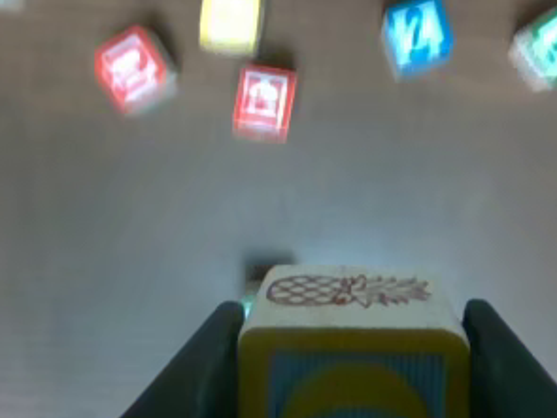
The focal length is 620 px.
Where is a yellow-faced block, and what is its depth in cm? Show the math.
Location: (229, 29)
Endpoints: (201, 15), (261, 15)
Apparent size = 261 - 201 = 60 px
Actual size: about 3.1 cm
Depth = focal length * actual size / apparent size = 620 * 3.1 / 60 = 32.0 cm
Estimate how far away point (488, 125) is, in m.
0.355
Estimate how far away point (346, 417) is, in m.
0.076
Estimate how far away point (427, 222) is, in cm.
35.6
